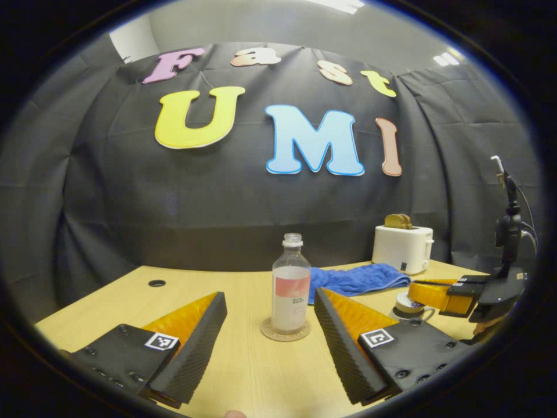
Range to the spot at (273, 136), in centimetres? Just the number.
61.5
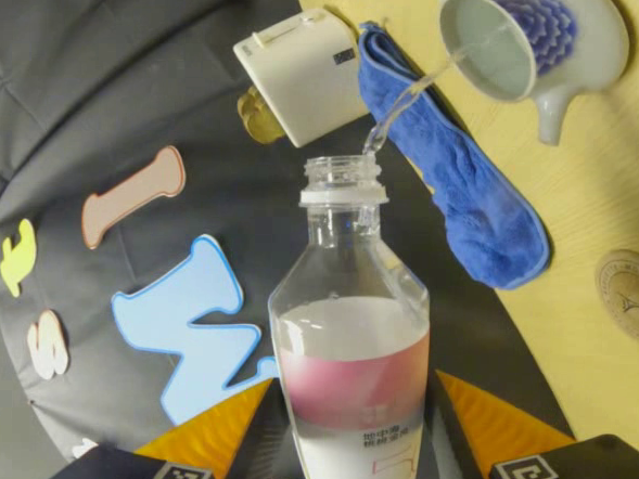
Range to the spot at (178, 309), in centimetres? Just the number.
54.4
